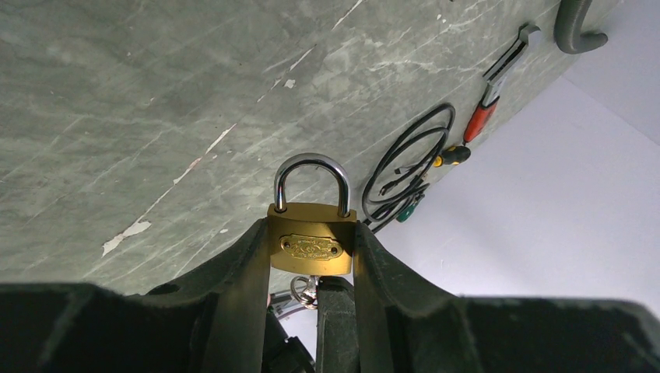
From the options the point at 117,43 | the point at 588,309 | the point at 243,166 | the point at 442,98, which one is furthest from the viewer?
the point at 442,98

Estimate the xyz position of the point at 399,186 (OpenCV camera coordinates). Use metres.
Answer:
(0.104, -0.003, 0.496)

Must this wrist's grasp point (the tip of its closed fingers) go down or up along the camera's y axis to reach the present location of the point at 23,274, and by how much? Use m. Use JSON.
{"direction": "down", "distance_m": 0.027}

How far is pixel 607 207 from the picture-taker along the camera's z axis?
66.3cm

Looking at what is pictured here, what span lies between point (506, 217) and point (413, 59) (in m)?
0.585

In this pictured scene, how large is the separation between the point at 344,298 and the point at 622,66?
721 mm

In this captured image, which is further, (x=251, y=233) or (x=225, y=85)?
(x=225, y=85)

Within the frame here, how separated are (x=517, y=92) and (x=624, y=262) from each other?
0.399 metres

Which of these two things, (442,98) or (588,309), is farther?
(442,98)

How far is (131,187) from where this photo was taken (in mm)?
173

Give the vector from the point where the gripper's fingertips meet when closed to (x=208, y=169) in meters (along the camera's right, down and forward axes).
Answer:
(-0.066, -0.029, 0.051)

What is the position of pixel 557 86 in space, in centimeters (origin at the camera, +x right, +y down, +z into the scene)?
(50.3, -22.5, 73.3)

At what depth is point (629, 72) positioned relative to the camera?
586 millimetres

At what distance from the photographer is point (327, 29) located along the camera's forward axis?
174mm

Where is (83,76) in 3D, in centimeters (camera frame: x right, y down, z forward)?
(-8.7, -4.0, 11.7)

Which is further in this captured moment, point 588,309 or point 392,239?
point 392,239

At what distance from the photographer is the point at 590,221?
667 millimetres

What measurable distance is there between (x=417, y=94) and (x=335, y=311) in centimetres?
22.1

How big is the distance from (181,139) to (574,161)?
79.1cm

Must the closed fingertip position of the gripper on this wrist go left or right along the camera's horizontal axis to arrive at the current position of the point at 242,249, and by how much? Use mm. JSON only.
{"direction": "left", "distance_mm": 21}

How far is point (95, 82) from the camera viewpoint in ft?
0.398

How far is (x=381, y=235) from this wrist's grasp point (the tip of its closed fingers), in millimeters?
672

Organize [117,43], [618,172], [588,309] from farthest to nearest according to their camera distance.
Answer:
[618,172] → [117,43] → [588,309]

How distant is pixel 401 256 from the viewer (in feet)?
2.546

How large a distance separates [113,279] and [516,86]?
0.571m

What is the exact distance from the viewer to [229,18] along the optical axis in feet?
0.443

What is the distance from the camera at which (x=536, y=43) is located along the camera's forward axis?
1.176 ft
